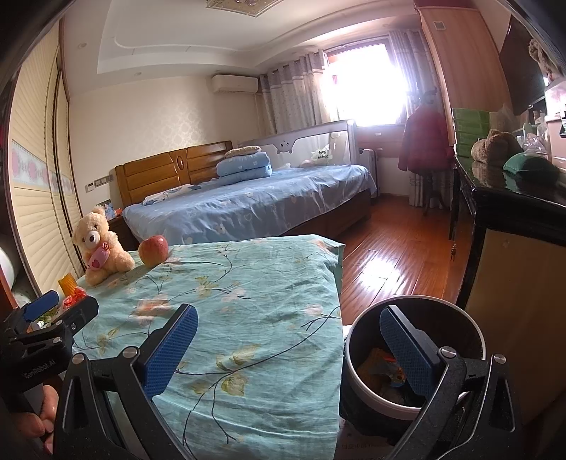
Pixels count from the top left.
How far is the spot at pixel (416,312) from the spot at pixel (451,247) in cm?
=> 134.7 cm
The spot at pixel (408,250): less than 100 cm from camera?
=> no
How far is the spot at pixel (451,247) from where the picture was taken in cm?
=> 123.5 cm
From the camera, how far is the spot at pixel (292,200) in cm?
=> 111.6 cm
Depth to the spot at pixel (286,395), please. Answer in cm.
=> 17.2 cm
How far away from the viewer does the spot at pixel (416,312) sit in cm?
=> 29.8 cm
is the spot at pixel (358,142) behind the spot at pixel (322,258) depth-wise
=> yes
